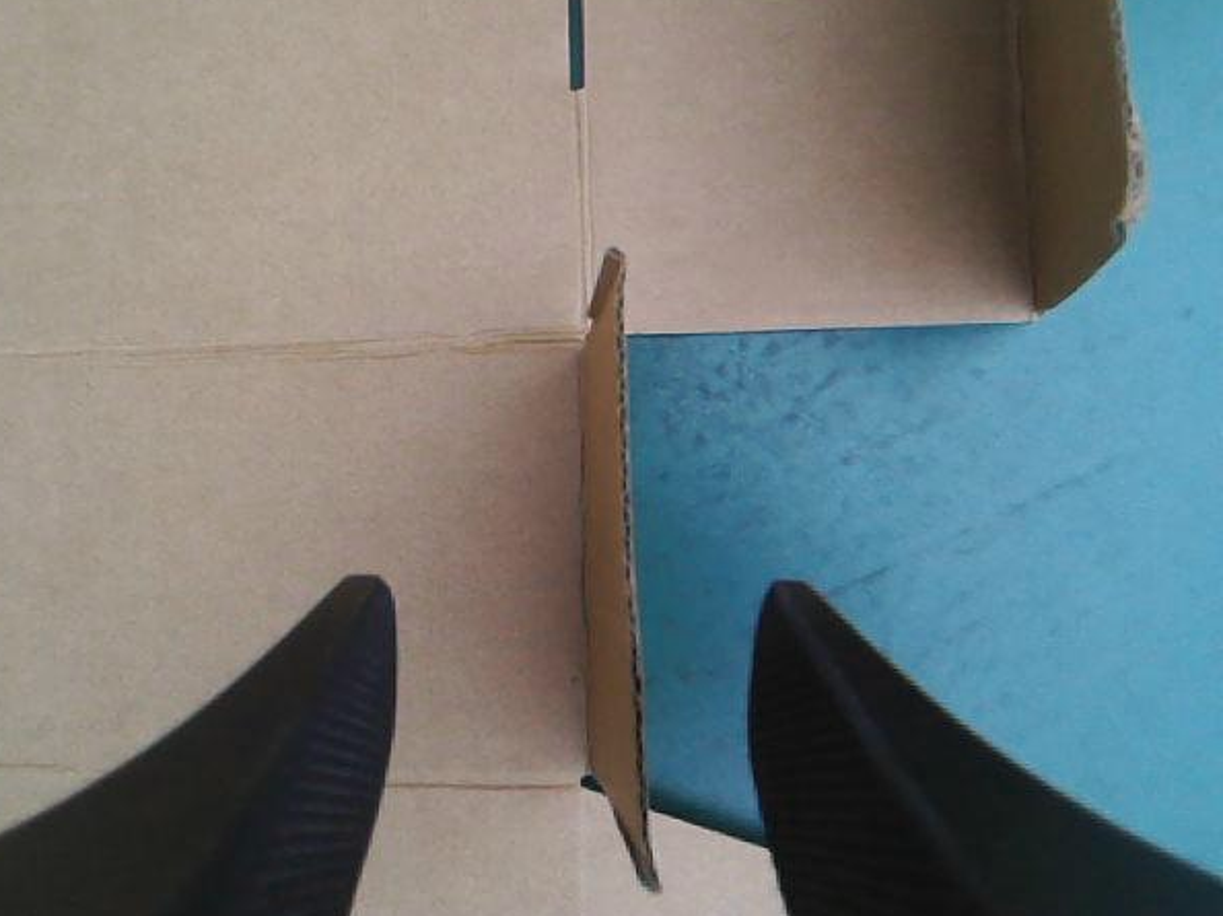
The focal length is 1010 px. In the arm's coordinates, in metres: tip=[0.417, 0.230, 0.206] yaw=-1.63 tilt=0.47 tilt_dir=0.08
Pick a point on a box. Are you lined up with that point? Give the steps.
Box: pixel (215, 186)
Spot straight below the gripper: (594, 589)
Offset right in the picture ≈ -0.098 m
Offset up in the picture ≈ 0.093 m
Picture right, in the arm's axes = (cos(yaw), sin(yaw)) = (cos(-1.63), sin(-1.63)) = (-0.059, -0.998)
Picture up, in the arm's axes = (-sin(yaw), cos(yaw)) = (0.998, -0.059)
Move = offset right × picture right + offset up × picture up = -0.098 × (-0.059, -0.998) + 0.093 × (0.998, -0.059) = (0.099, 0.092) m
Target = tip + move = (0.417, 0.230) + (0.099, 0.092) = (0.516, 0.322) m
Length of the move = √(0.099² + 0.092²) = 0.135 m
Lined up (within 0.02 m)? 0.135 ≥ 0.02, so no
